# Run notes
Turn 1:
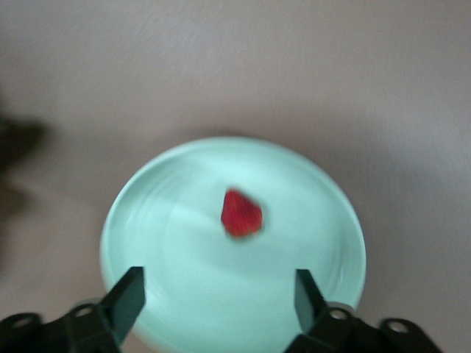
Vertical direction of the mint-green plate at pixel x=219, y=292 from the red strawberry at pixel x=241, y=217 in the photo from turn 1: down
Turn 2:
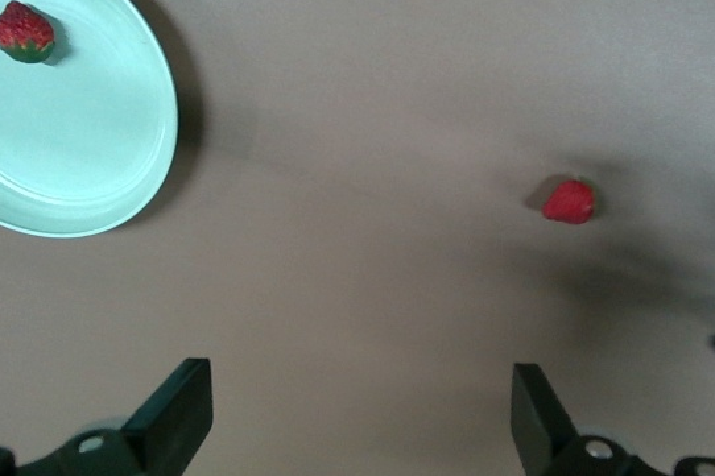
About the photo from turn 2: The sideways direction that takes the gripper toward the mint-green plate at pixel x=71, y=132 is left.
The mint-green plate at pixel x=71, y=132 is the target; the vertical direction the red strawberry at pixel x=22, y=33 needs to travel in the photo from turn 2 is down.
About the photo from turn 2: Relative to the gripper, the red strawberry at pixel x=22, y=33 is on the left.
